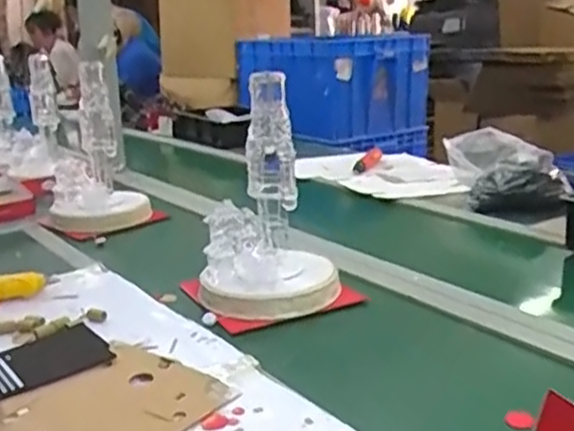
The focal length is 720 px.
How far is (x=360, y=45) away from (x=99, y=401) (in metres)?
1.936

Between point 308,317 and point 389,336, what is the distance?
0.396ft

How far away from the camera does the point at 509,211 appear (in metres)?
1.562

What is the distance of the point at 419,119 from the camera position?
9.123 ft

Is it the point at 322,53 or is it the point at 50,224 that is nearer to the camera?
the point at 50,224

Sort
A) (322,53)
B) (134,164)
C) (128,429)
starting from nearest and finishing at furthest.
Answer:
1. (128,429)
2. (322,53)
3. (134,164)

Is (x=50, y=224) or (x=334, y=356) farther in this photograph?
(x=50, y=224)

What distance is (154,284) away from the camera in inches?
58.20

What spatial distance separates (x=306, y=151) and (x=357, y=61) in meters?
0.369

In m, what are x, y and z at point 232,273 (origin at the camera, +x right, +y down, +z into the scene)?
(-0.081, 0.087, 1.083)

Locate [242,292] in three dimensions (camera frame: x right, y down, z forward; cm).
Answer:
(-6.5, 11.2, 104.9)

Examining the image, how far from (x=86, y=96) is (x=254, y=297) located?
2.291 ft

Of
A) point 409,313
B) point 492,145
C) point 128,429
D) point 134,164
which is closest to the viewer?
point 128,429

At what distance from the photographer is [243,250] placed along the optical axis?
1130 mm

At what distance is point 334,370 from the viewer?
1.064 metres

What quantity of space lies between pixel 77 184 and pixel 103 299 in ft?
1.809

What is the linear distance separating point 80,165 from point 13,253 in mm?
302

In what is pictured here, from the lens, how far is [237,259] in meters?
1.120

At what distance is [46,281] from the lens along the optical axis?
3.773 ft

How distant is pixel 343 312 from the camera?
1074 mm

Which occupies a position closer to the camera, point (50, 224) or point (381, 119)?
point (50, 224)

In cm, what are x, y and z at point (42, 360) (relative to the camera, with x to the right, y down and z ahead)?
(-32.7, 19.4, 96.2)

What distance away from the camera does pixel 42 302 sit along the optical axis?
113.4cm
